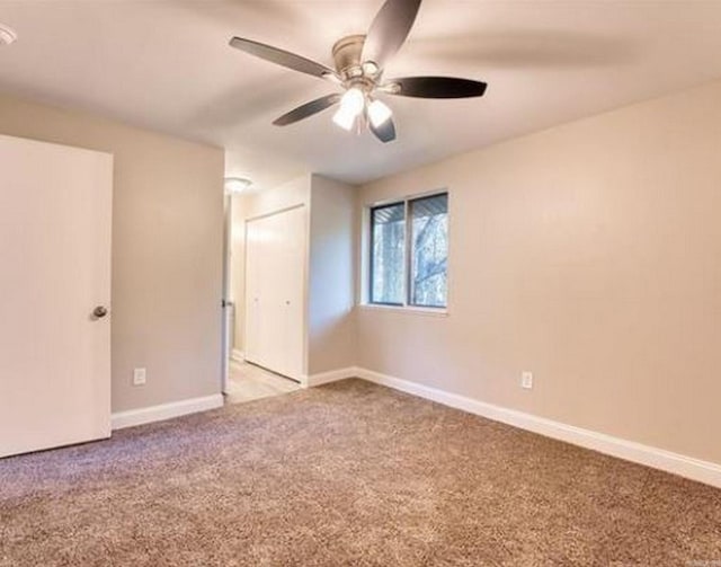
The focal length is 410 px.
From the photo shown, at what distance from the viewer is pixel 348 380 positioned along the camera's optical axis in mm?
4426

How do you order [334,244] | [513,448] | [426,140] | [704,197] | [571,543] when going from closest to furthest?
[571,543] < [704,197] < [513,448] < [426,140] < [334,244]

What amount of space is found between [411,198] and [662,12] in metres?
2.52

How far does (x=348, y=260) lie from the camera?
456cm

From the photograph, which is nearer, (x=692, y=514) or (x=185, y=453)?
(x=692, y=514)

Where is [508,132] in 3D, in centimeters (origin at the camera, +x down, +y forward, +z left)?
(-111, 304, -109)

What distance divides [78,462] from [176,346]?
1.04 metres

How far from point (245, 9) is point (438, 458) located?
255cm

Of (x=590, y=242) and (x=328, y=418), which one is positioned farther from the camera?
(x=328, y=418)

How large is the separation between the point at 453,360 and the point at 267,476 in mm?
1909

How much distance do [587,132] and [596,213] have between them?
1.81ft

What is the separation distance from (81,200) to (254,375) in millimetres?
2573

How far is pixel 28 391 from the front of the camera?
2.49 meters

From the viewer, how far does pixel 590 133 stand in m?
2.75

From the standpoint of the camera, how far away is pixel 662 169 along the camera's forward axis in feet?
8.04

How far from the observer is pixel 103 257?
2.74 metres

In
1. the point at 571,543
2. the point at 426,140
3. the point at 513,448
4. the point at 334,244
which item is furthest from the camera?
the point at 334,244

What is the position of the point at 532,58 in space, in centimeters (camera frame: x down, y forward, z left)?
(-111, 204, -85)

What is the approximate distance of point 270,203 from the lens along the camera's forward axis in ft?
15.9

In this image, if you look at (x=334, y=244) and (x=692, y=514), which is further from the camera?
(x=334, y=244)

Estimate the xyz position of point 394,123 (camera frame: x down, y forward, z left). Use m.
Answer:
(-1.12, 2.91, -0.24)

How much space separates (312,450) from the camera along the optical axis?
2664mm

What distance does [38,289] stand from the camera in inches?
99.0
